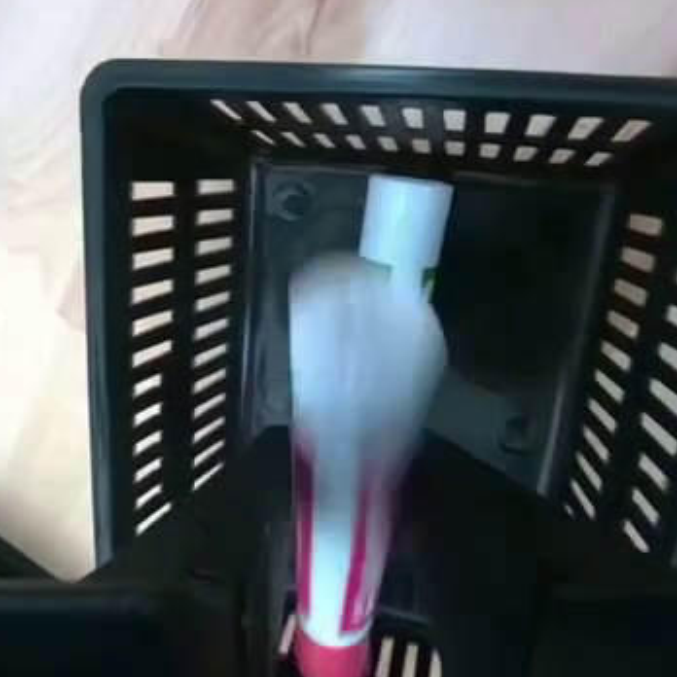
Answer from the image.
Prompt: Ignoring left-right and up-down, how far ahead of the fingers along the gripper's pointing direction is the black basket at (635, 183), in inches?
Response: 1.4

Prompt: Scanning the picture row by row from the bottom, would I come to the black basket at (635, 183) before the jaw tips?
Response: no

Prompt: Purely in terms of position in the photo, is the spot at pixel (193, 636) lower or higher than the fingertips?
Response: lower

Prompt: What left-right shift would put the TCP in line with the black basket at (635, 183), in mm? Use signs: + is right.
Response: +59

